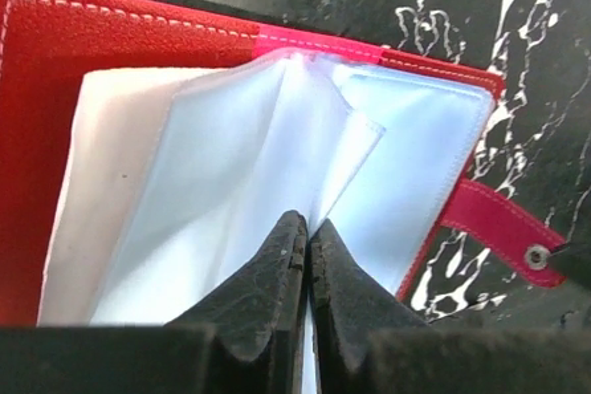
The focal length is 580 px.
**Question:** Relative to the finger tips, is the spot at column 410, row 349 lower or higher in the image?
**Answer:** lower

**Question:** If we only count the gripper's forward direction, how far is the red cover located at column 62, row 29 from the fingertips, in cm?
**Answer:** 1.7cm

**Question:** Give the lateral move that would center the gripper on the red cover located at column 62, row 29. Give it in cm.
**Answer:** 5.2cm left

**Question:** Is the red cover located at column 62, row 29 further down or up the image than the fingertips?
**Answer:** up

